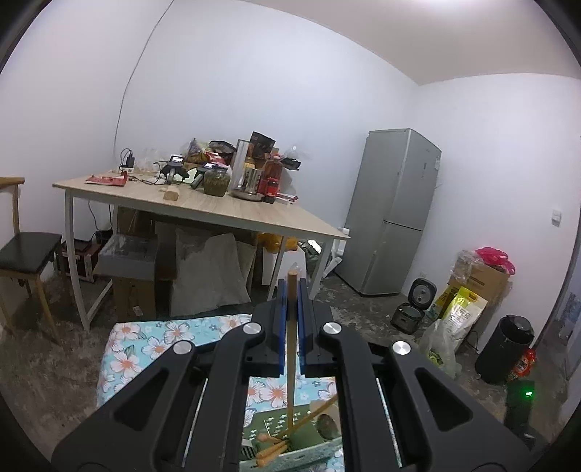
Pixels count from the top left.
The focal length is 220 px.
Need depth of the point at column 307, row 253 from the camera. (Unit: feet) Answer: 6.5
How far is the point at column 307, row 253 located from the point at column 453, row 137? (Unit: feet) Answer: 6.7
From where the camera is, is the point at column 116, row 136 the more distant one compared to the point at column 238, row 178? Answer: yes
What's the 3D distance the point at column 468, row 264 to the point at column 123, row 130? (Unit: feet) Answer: 10.4
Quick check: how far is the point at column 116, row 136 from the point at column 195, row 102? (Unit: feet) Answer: 2.7
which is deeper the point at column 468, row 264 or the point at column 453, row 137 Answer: point at column 453, row 137
